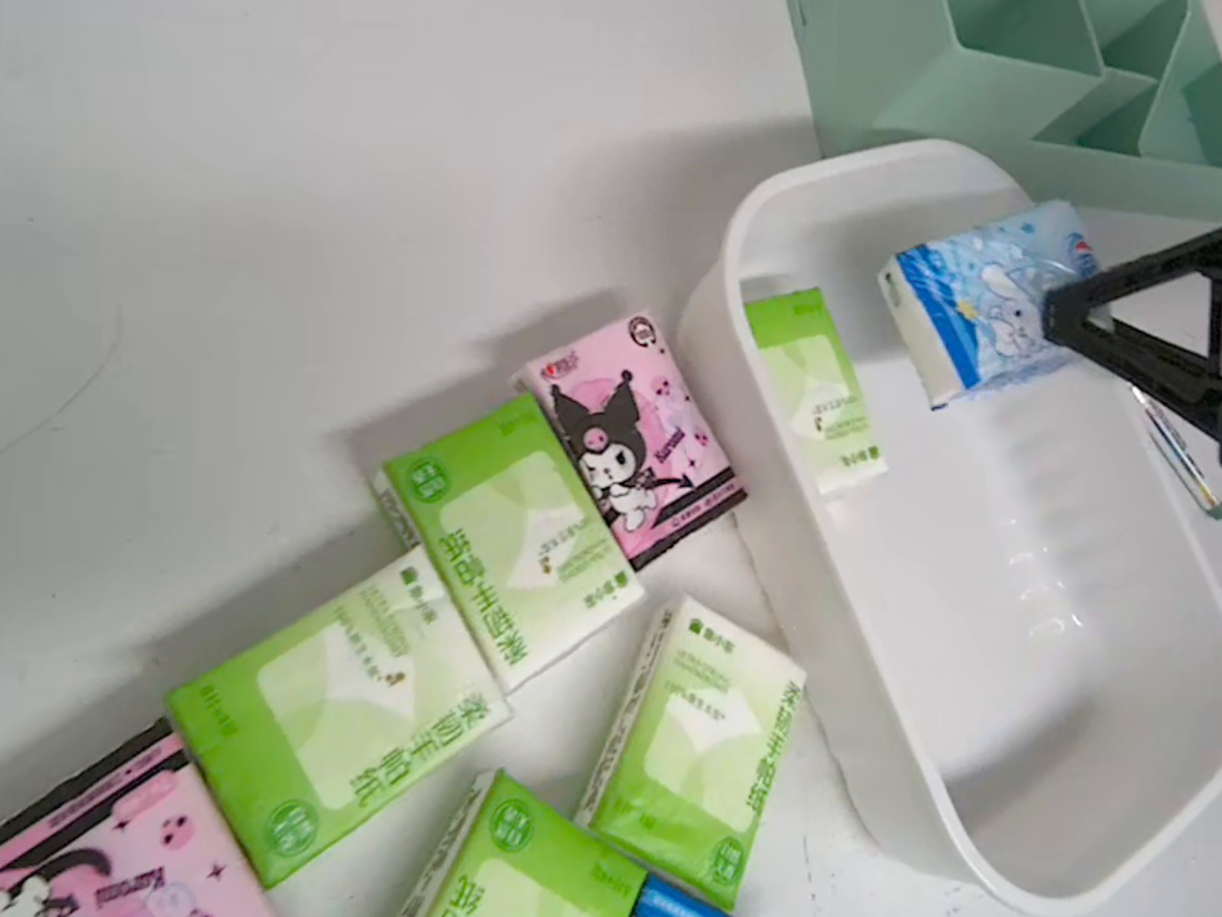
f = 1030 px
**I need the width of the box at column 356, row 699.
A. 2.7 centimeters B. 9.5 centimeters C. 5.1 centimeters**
C

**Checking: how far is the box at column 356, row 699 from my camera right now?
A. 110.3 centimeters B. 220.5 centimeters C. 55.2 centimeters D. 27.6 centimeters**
D

